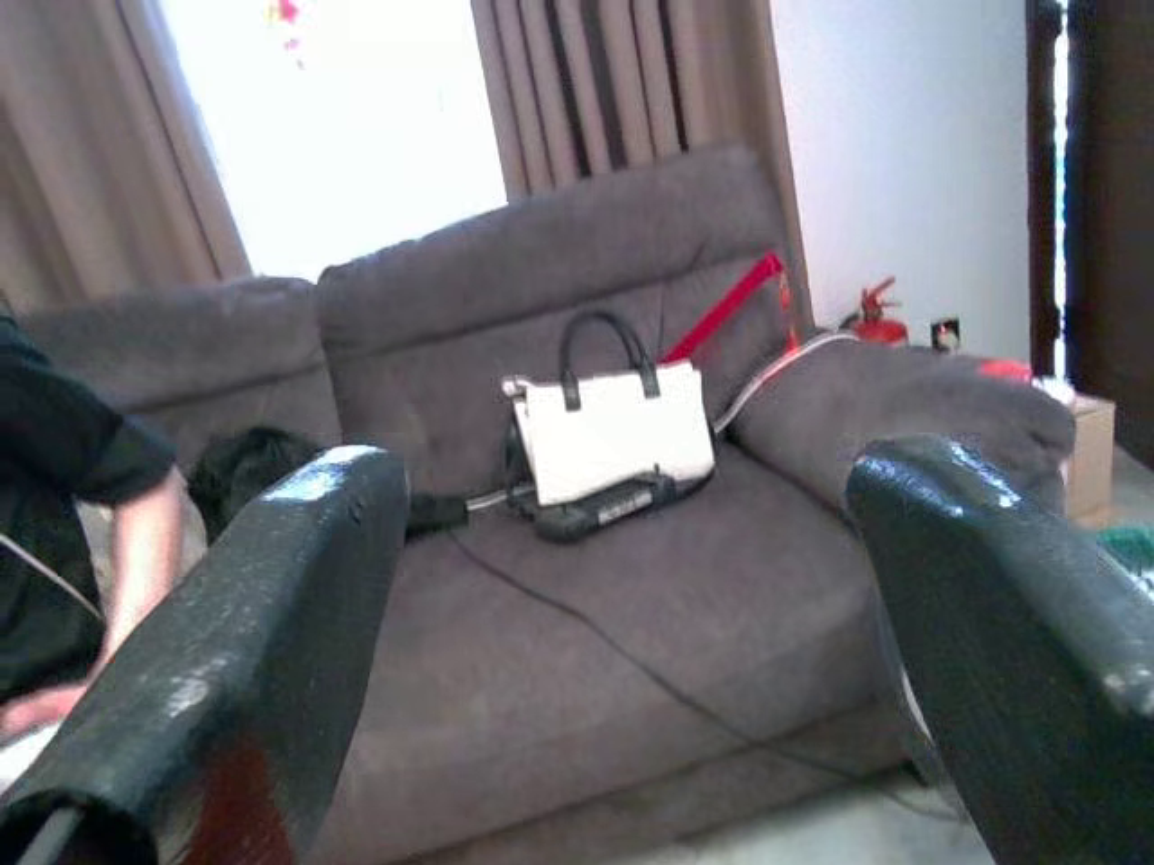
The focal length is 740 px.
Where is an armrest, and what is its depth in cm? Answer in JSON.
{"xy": [851, 395], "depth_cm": 102.8}
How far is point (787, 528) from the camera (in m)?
0.953
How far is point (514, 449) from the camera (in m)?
1.210
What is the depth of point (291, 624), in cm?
6.4
